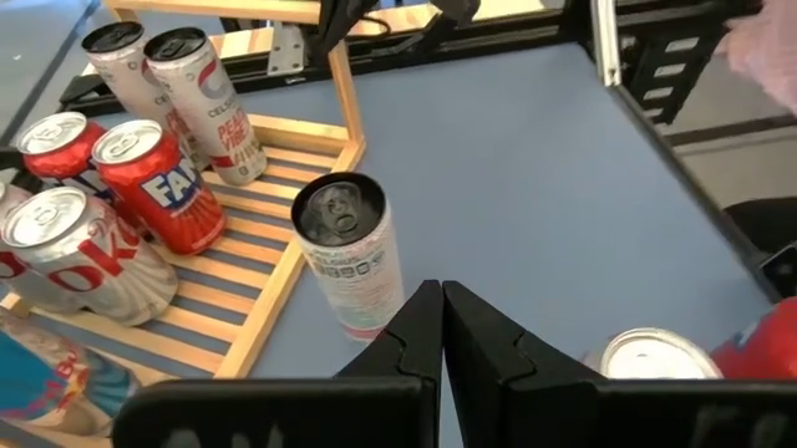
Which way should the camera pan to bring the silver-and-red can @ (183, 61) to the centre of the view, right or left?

left

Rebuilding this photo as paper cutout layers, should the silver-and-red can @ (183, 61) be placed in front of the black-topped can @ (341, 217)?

no

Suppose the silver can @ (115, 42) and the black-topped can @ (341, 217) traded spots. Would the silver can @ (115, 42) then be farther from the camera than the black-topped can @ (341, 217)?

no

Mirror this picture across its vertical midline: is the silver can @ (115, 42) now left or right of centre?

right

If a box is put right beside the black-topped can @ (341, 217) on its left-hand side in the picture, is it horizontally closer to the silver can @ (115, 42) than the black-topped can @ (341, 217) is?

yes

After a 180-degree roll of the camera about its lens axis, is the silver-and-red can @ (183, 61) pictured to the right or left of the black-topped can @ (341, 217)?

right

